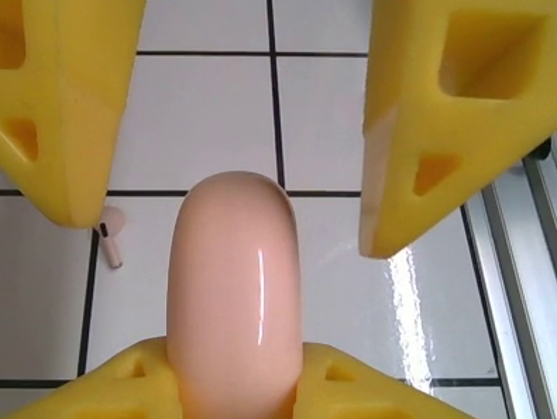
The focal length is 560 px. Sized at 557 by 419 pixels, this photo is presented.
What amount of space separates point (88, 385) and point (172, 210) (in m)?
0.229

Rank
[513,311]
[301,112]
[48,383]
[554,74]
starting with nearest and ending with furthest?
1. [554,74]
2. [48,383]
3. [513,311]
4. [301,112]

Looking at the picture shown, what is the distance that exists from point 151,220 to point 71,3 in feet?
0.764

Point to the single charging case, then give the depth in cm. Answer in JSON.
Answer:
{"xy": [231, 312], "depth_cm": 7.5}

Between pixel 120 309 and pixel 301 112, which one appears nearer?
pixel 120 309

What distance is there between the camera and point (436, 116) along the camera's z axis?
0.068 meters

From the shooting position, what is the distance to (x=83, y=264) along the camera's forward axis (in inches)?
11.04

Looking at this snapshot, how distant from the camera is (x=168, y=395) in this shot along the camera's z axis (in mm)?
73

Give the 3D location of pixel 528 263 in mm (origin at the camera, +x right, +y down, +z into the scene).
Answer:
(130, 28, 309)

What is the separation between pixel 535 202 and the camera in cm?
33.0

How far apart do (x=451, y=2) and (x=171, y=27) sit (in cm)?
31.8

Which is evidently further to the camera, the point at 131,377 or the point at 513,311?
the point at 513,311

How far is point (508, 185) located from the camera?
0.329 m

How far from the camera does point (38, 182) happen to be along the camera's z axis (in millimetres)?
73

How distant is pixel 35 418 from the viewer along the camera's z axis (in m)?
0.066

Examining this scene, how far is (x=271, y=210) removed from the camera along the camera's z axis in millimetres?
81

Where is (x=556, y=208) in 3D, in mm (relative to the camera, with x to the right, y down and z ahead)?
(154, -1, 327)
